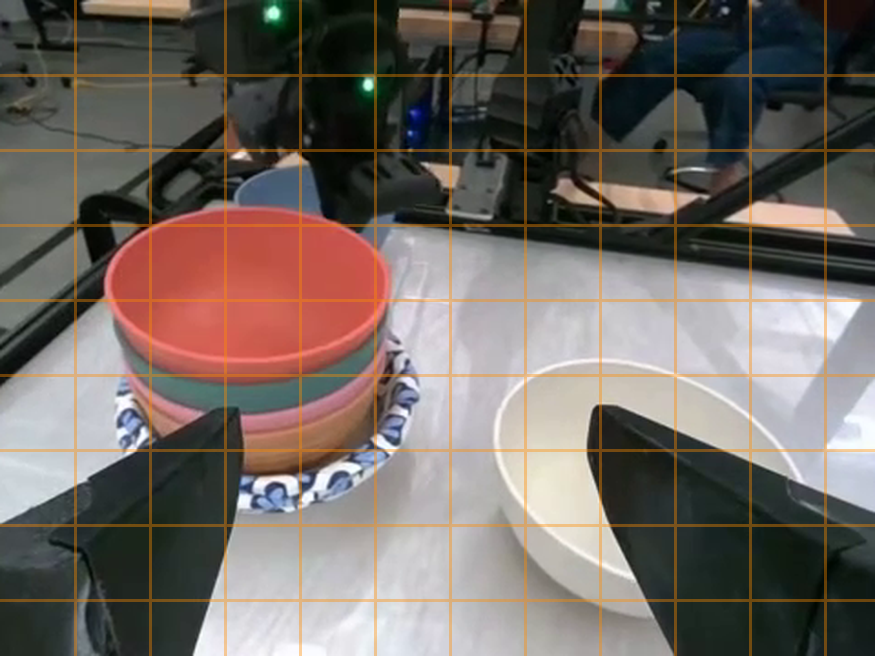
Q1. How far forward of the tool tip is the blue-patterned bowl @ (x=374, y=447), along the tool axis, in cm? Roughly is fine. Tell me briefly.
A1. Estimated 20 cm.

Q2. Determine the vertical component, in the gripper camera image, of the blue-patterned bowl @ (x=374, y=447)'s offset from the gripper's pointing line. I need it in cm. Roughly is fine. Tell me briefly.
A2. 12 cm down relative to the gripper axis.

